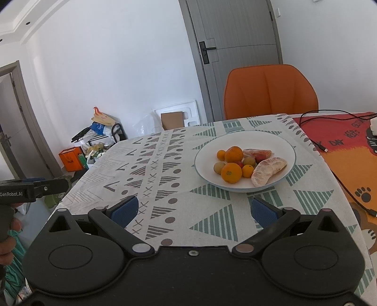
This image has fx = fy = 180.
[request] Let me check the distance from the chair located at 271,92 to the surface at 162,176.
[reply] approx. 68.5cm
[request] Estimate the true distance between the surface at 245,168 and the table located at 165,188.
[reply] approx. 17.3cm
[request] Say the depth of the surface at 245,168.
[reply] approx. 32.5cm
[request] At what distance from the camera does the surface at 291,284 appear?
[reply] approx. 3.5cm
